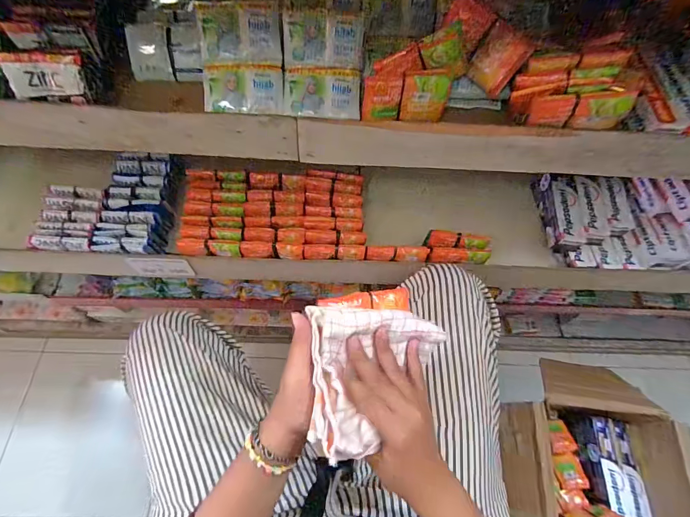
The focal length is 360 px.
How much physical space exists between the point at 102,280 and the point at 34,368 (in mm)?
494

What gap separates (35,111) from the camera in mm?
404

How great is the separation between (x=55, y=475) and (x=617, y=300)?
61.38 inches

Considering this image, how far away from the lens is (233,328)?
3.355 ft

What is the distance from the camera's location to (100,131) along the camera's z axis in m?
0.43

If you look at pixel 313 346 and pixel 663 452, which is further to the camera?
pixel 663 452

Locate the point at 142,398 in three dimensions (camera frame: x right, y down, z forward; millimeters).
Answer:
(-326, 225, 578)

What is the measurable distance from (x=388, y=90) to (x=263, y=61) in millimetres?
146

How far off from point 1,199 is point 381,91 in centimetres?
70.1

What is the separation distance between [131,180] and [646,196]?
3.021ft

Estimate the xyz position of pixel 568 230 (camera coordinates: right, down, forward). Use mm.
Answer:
(387, -48, 622)

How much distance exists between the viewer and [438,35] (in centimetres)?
38.4

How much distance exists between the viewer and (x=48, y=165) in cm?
64.2

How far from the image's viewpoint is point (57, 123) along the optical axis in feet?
1.36

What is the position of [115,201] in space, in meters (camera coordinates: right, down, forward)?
(-0.393, -0.098, 0.617)

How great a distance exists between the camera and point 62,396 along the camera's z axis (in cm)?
102.9

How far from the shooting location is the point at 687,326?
117.3 cm

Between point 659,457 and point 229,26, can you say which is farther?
point 659,457

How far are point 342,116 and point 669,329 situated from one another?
1.40 m

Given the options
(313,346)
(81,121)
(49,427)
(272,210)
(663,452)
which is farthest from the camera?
(49,427)

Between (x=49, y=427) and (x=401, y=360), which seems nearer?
(x=401, y=360)

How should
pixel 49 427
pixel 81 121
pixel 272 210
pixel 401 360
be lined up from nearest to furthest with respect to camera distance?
pixel 401 360, pixel 81 121, pixel 272 210, pixel 49 427

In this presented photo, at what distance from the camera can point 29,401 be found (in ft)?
3.35
